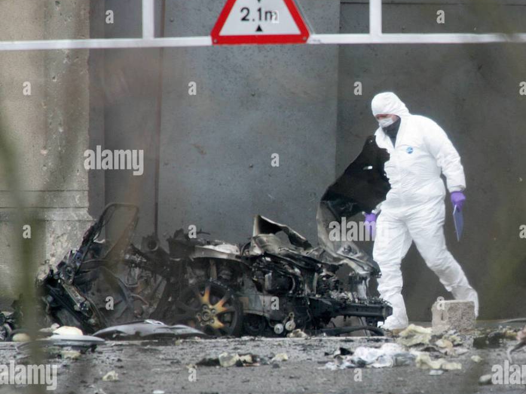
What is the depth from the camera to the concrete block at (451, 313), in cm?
1956.2
